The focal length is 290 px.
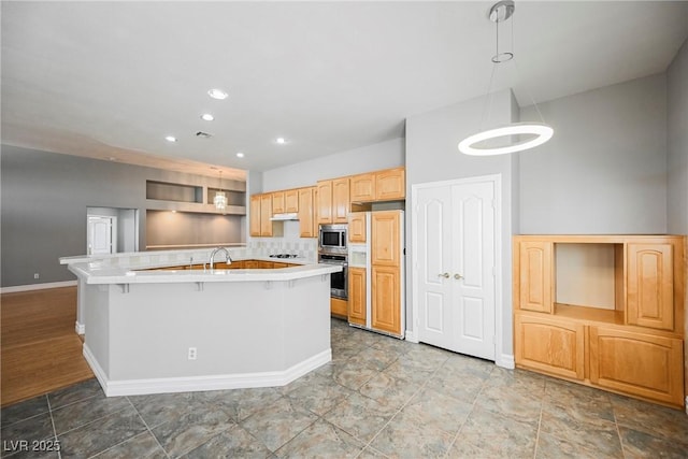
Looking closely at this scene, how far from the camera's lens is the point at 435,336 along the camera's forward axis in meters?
3.55

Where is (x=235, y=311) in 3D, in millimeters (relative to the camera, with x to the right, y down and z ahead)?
(-1013, 766, 2686)

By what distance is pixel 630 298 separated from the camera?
2537mm

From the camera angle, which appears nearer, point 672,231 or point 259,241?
point 672,231

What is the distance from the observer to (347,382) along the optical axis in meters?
2.77

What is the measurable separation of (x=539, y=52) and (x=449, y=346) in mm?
3113

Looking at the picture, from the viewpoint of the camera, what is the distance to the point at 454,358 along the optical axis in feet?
10.8

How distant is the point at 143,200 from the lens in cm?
814

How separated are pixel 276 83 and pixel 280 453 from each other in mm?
3177

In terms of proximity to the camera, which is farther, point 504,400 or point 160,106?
point 160,106

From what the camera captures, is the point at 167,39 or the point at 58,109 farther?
the point at 58,109

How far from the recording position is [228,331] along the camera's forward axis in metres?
2.67

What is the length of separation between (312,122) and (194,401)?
344 cm

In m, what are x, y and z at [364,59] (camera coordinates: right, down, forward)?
(0.19, -1.52, 2.56)

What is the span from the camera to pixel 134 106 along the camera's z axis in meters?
3.50

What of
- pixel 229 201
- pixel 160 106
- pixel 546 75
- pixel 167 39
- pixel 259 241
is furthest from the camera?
pixel 229 201

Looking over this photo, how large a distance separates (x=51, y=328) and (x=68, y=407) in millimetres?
2771

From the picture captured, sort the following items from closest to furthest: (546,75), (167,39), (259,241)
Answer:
(167,39)
(546,75)
(259,241)

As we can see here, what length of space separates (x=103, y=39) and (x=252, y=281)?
7.48 feet

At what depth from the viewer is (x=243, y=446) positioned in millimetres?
1920

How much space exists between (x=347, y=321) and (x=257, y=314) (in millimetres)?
2280

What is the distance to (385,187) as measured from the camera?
429 cm

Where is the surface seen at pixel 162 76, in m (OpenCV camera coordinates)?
(-1.78, -1.50, 2.82)
